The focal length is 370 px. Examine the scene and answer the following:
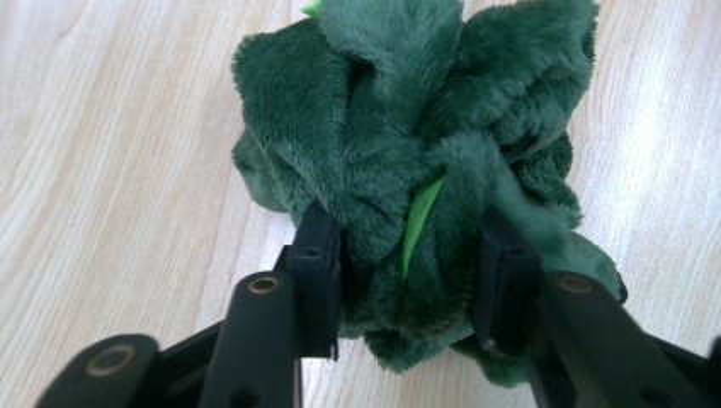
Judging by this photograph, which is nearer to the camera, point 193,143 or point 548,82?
point 548,82

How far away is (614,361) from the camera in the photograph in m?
0.05

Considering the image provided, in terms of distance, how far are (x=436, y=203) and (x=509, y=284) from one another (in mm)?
22

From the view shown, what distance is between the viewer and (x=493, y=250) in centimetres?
7.5

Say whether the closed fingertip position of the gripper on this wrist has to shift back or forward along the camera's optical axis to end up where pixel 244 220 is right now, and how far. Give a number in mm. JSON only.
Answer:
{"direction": "forward", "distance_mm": 51}

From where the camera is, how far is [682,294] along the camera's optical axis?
152 mm

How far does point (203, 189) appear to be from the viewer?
166 mm

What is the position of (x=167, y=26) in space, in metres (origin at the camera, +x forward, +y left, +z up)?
(0.169, 0.089, 0.082)

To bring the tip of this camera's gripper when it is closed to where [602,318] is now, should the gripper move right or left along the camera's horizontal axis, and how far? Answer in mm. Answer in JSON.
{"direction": "right", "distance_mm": 30}

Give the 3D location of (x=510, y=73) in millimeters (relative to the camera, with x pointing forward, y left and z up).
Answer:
(75, -31, 27)

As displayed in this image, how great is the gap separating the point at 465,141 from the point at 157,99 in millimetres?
151

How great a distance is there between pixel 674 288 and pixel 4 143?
0.30 meters

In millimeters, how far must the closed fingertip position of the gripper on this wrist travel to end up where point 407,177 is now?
39

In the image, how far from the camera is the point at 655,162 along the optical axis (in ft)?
0.51

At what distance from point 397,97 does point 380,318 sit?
50 millimetres

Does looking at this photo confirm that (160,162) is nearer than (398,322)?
No

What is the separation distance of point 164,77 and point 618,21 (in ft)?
0.66

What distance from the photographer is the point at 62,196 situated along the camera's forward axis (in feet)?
0.56

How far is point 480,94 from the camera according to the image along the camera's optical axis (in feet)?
0.25

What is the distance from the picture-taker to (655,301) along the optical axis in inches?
6.00

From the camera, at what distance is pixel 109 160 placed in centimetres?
16.8

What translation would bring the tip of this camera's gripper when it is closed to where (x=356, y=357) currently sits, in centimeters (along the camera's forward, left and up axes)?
(4.6, 1.2, -5.9)

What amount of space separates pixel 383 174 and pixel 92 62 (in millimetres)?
171

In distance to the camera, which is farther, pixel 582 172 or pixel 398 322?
pixel 582 172

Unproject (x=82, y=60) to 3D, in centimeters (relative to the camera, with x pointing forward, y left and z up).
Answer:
(17.1, 13.0, 6.7)
